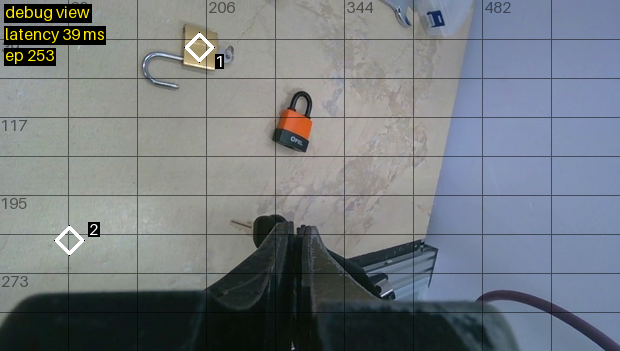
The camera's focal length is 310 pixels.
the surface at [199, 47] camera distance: 11.7 inches
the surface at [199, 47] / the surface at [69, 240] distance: 8.3 inches
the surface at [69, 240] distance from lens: 10.9 inches
